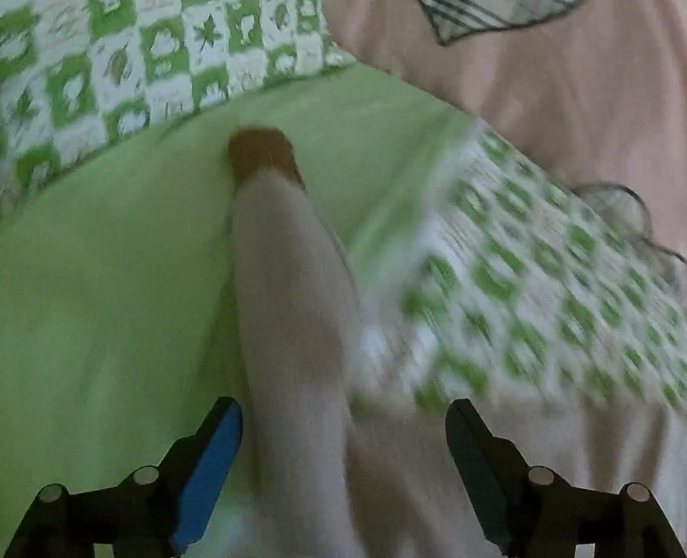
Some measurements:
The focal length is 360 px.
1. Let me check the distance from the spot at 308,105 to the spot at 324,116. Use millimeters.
20 millimeters
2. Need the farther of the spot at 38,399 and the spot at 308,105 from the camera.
the spot at 308,105
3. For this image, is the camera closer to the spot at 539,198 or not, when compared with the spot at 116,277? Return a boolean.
false
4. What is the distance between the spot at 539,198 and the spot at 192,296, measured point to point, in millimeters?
307 millimeters
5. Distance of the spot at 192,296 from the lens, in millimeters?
173 millimeters
